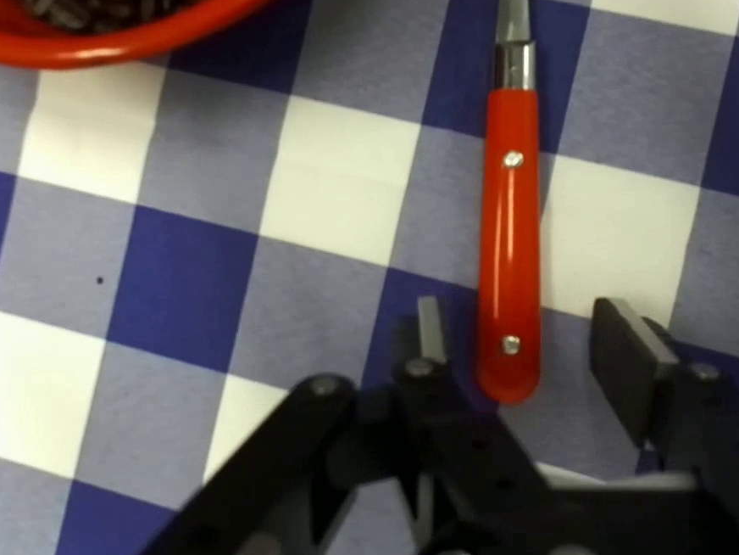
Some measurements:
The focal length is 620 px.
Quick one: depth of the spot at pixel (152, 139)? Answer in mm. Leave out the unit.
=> 195
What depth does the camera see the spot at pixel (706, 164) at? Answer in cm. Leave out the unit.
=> 16.8
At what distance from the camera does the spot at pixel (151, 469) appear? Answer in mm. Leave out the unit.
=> 195
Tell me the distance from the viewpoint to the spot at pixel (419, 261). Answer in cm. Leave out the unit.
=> 18.1
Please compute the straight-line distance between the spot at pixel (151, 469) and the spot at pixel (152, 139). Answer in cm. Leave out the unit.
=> 10.1
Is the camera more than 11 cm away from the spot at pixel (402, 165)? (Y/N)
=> Y.
